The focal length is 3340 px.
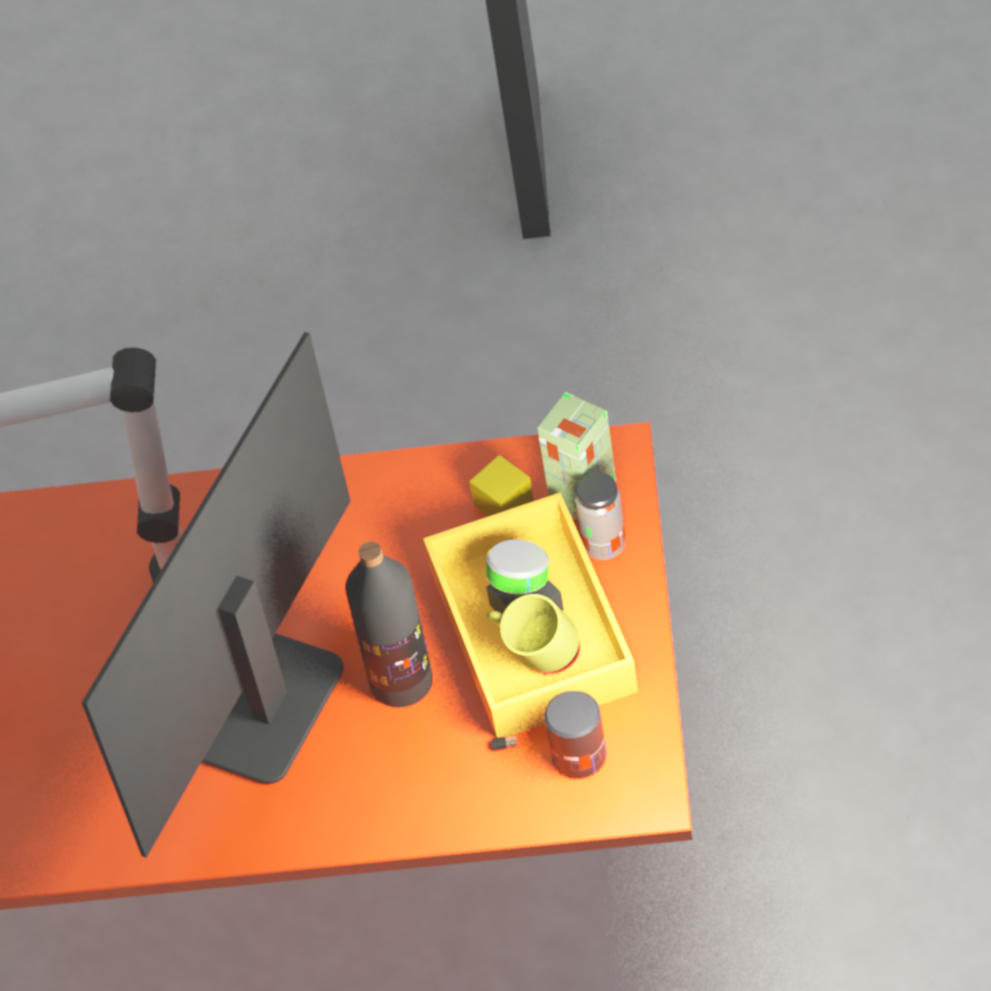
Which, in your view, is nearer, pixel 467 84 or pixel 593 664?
pixel 593 664

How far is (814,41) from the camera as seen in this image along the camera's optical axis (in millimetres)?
6100

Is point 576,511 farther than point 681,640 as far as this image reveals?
No

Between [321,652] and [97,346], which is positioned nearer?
[321,652]

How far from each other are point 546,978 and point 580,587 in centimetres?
74.3

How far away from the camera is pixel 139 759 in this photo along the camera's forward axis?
13.846 feet

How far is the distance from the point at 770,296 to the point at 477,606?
1.355m

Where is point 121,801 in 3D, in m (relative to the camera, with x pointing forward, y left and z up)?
(4.219, 0.473, -0.387)

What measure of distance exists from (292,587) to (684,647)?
1019mm

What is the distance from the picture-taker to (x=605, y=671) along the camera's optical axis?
14.548ft

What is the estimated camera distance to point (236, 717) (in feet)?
14.869

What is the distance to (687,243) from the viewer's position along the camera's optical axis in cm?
585.1

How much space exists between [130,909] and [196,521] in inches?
47.18

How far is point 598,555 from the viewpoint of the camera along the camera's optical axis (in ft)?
15.148

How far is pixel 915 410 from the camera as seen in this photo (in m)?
5.584

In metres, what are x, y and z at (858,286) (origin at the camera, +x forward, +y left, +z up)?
(5.752, -0.626, 0.360)

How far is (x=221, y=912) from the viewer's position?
5.166 metres
